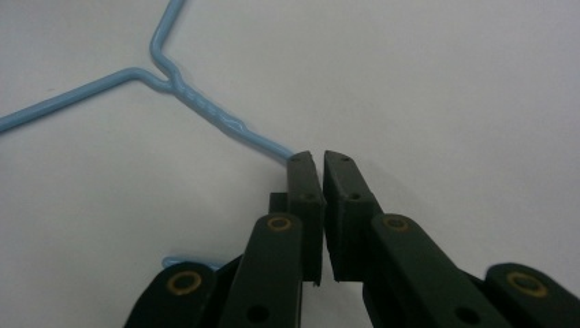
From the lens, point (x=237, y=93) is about 13 centimeters away.
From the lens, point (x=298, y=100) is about 13 centimeters away.
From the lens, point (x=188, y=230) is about 11 centimeters away.
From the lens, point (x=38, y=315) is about 10 centimeters away.
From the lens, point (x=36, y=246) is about 11 centimeters away.
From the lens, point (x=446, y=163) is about 12 centimeters away.
